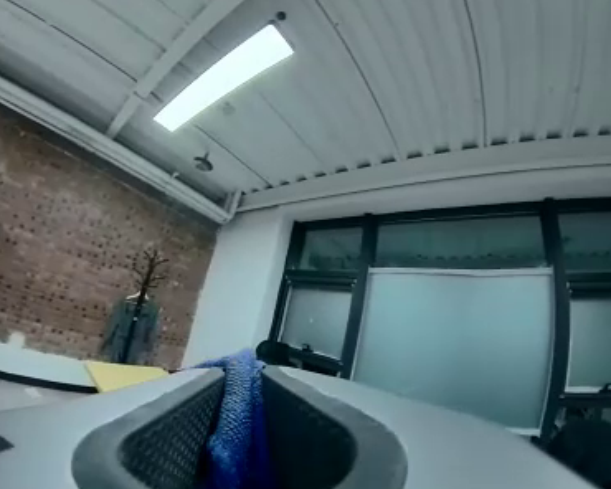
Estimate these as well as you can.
Of the point at (142, 53) and the point at (217, 215), nearest the camera position is the point at (142, 53).
The point at (195, 223) lies at roughly 3.3 m from the camera.
The depth of the point at (336, 167) is 2.6 m.
The point at (446, 230) is at a depth of 2.5 m.
The distance from the point at (336, 167) to the point at (65, 375) is 3.7 m.
The distance from the point at (261, 271) to the point at (446, 230) is 2.0 m.
